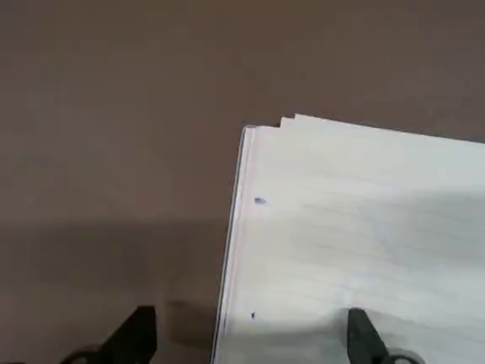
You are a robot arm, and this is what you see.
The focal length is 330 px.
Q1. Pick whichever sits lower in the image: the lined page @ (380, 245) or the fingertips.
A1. The fingertips

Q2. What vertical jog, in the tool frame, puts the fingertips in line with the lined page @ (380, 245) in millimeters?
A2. Up 35 mm

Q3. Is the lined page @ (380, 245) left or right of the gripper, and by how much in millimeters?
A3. Right 56 mm

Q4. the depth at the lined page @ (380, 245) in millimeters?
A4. 143 mm

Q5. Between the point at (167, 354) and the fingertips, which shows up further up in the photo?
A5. The fingertips

